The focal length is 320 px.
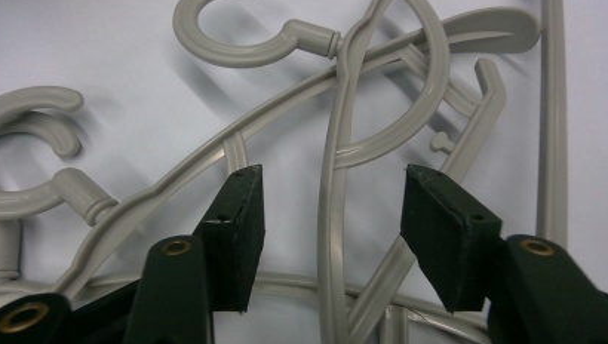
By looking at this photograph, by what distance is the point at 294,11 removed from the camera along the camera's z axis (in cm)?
19.3

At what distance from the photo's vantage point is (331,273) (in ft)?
0.373

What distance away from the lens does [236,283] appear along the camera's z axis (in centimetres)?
7.2

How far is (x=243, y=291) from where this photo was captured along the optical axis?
75mm

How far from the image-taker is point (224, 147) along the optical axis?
141mm

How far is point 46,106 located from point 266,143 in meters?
0.101

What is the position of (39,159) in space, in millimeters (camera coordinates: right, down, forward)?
(-129, -6, 157)

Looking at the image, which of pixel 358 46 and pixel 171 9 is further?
pixel 171 9

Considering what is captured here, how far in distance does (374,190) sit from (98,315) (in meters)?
0.121

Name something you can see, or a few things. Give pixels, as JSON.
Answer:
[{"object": "hooked hanger", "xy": [243, 58]}]

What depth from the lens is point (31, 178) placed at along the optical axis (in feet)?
0.504

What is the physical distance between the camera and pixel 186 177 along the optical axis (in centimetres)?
13.7

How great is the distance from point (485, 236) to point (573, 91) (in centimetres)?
17.0

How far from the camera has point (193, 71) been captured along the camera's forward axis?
177 millimetres

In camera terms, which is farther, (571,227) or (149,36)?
(149,36)

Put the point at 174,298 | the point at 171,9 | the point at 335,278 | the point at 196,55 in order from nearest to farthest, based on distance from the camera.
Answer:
the point at 174,298
the point at 335,278
the point at 196,55
the point at 171,9

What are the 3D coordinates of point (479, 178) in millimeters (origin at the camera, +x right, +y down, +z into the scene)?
(88, 3, 160)

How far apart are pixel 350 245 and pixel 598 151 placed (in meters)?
0.141
